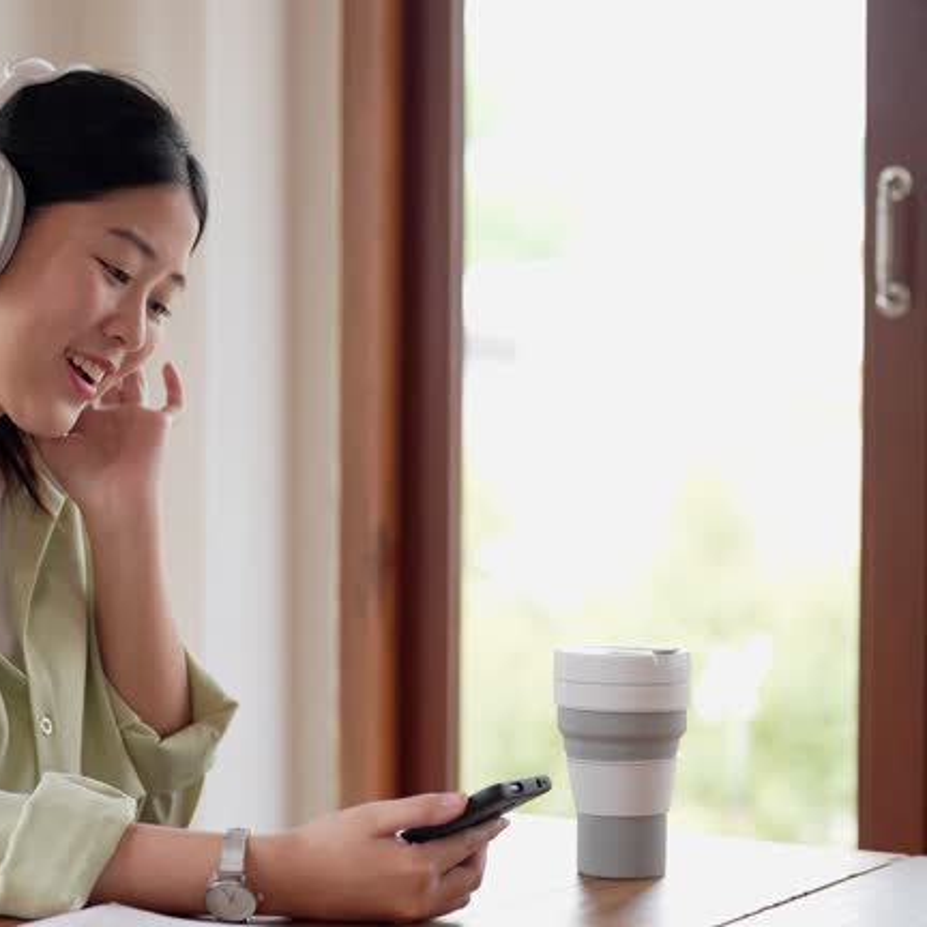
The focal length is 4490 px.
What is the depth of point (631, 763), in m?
2.773
